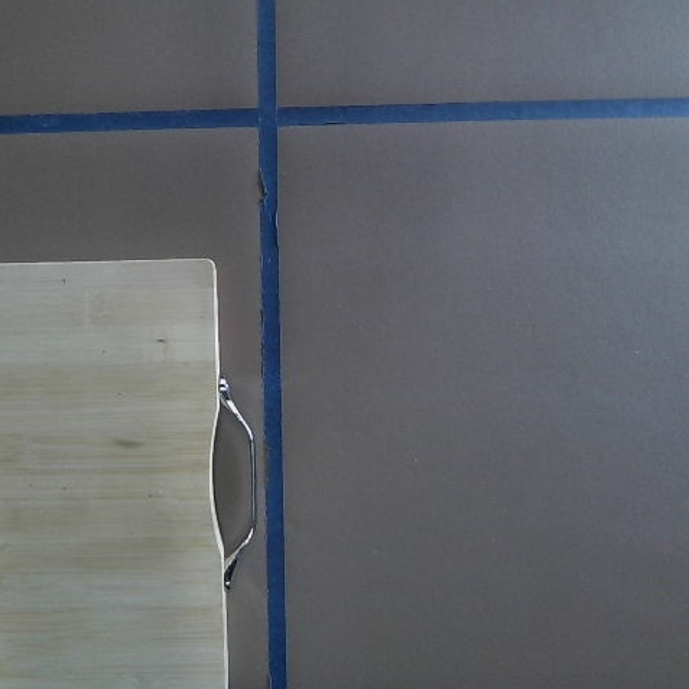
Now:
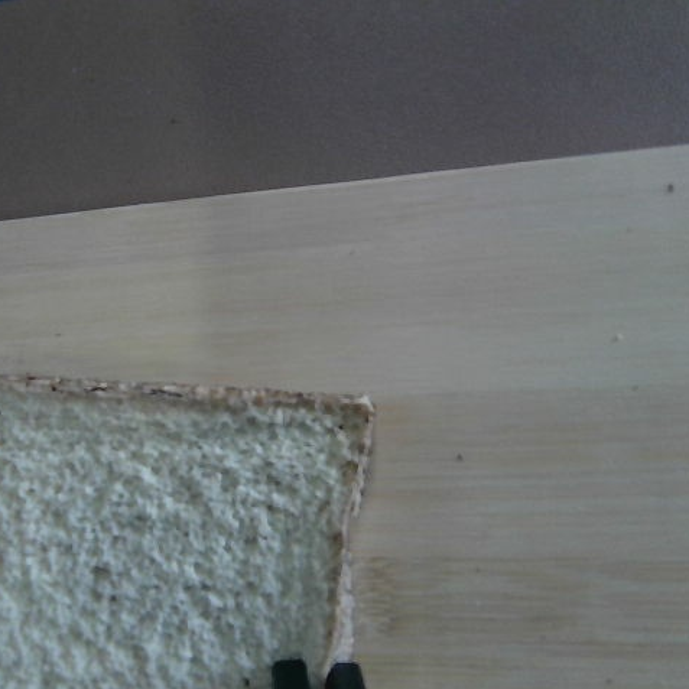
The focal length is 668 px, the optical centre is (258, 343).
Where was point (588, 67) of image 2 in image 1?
[46, 217]
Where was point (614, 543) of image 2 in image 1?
[35, 428]
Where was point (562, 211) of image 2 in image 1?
[21, 287]
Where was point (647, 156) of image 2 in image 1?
[58, 265]
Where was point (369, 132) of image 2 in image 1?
out of view
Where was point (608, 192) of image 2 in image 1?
[41, 280]
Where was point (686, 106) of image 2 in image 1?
[86, 239]
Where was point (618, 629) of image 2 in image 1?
[35, 463]
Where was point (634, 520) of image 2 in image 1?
[43, 419]
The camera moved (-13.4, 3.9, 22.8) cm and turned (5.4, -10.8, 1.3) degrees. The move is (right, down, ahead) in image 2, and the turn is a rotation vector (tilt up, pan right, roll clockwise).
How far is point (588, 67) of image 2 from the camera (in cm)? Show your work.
Match in image 1: (46, 217)
Lens distortion: small
With the camera's turn undone = (46, 217) rotated by (-5.4, 10.8, -1.3) degrees = (178, 288)
Parallax in x = 178 − 588 = -410 px
Pixels from centre = 178 − 258 = -80 px
Depth = (focal length × move right − pixels from centre × move ahead) ÷ parallax = (668 × (-13.4) − (-80) × 22.8) ÷ (-410) = (-8951.2 − (-1824)) ÷ (-410) = -7127.2 ÷ (-410) = 17.4 cm
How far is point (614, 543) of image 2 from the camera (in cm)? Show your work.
Match in image 1: (35, 428)
Lens distortion: small
With the camera's turn undone = (35, 428) rotated by (-5.4, 10.8, -1.3) degrees = (168, 492)
Parallax in x = 168 − 614 = -446 px
Pixels from centre = 168 − 258 = -90 px
Depth = (focal length × move right − pixels from centre × move ahead) ÷ parallax = (668 × (-13.4) − (-90) × 22.8) ÷ (-446) = (-8951.2 − (-2052)) ÷ (-446) = -6899.2 ÷ (-446) = 15.5 cm
